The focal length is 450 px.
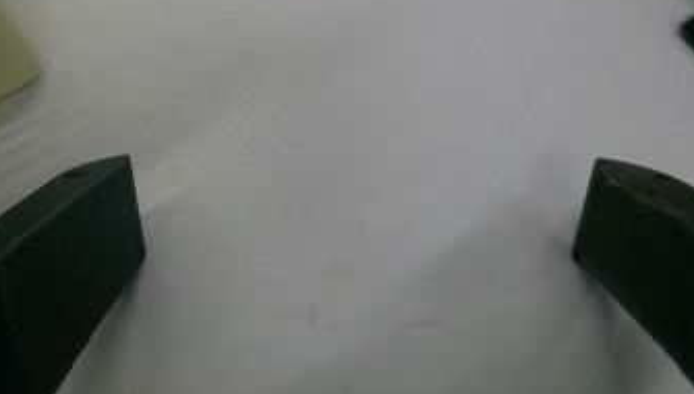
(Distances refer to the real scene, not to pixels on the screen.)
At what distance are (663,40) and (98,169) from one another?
0.477 ft

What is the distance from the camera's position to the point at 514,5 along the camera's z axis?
0.422ft

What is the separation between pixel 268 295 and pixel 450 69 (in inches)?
2.91

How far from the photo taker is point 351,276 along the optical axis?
0.313ft

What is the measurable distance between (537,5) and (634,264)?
0.285 feet

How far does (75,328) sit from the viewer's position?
2.59 inches

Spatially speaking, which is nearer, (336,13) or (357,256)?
(357,256)

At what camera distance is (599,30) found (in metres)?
0.127

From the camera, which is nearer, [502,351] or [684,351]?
[684,351]

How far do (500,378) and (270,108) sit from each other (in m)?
0.078

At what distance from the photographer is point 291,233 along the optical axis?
0.322ft

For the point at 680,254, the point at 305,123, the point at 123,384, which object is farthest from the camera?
the point at 305,123

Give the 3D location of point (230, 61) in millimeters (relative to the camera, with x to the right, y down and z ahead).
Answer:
(-31, -36, 115)

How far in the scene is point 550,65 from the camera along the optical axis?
0.121 meters

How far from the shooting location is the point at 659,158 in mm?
111

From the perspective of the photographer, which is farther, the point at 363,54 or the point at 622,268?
the point at 363,54

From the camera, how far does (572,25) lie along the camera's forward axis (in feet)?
0.416

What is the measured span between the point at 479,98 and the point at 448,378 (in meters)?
0.067

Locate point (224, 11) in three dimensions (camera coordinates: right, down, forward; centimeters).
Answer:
(-3.4, -5.2, 12.2)

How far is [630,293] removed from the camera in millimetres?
74

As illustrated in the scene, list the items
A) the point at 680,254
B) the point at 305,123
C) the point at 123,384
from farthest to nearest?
the point at 305,123 → the point at 123,384 → the point at 680,254

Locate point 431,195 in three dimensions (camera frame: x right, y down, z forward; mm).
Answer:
(19, 0, 104)

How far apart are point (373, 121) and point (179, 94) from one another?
4.9cm
